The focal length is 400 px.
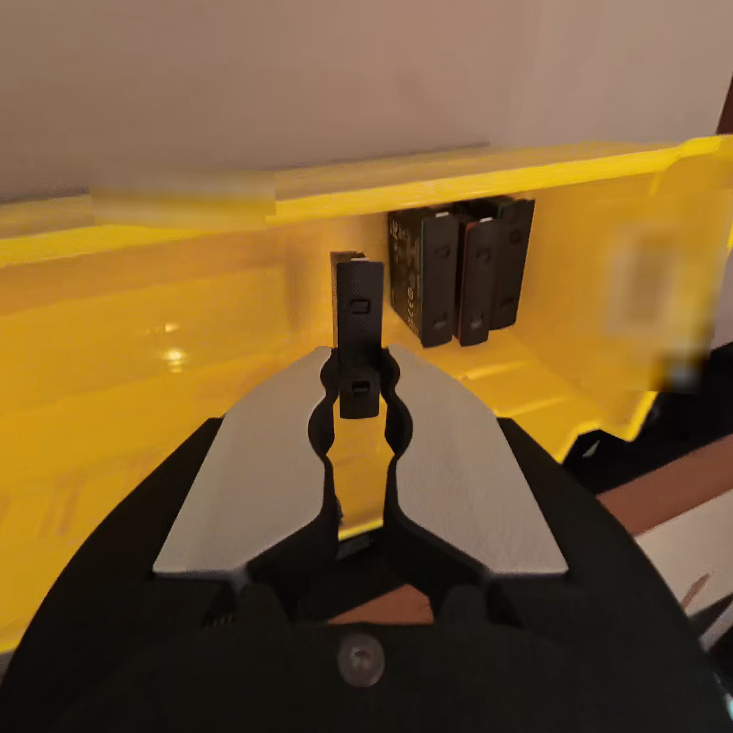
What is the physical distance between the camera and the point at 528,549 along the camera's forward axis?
6.6 cm

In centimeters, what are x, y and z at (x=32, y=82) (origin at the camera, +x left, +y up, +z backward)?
(10.6, 8.9, -12.7)

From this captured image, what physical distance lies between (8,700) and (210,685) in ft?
0.09

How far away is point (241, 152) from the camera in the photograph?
0.16 meters

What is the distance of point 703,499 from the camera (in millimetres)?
252

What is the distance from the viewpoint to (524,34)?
167 millimetres

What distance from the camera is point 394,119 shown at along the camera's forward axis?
0.550ft

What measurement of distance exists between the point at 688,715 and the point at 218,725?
0.180 feet

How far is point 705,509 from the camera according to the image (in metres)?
0.26

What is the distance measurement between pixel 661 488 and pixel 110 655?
31.1 centimetres

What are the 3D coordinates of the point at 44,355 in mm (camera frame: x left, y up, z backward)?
(134, 4, -165)

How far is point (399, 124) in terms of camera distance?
0.17 m

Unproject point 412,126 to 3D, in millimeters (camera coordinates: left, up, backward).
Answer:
(-19, 100, -171)

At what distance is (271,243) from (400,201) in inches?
4.04

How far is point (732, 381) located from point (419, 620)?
753 millimetres

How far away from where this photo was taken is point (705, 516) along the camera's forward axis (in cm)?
26.4

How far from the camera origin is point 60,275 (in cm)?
15.3
